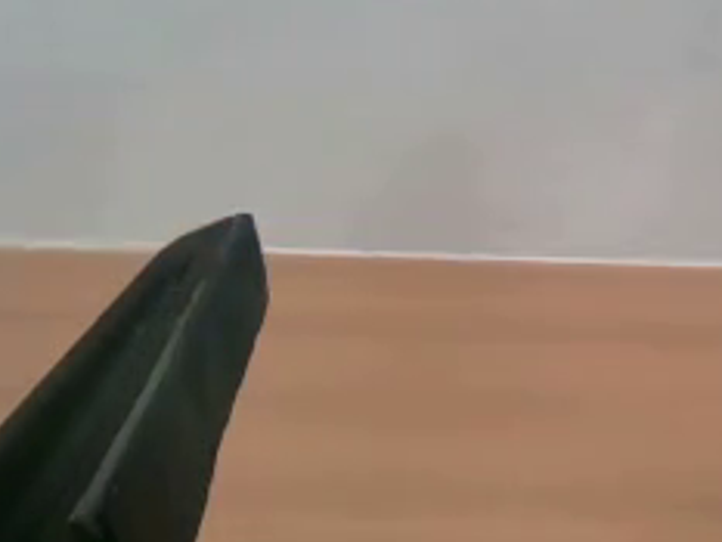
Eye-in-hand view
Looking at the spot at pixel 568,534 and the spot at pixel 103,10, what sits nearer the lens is the spot at pixel 568,534.
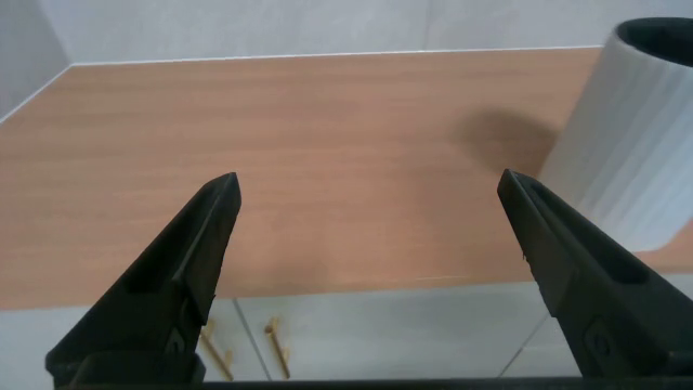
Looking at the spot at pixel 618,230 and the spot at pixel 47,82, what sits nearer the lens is the spot at pixel 618,230.
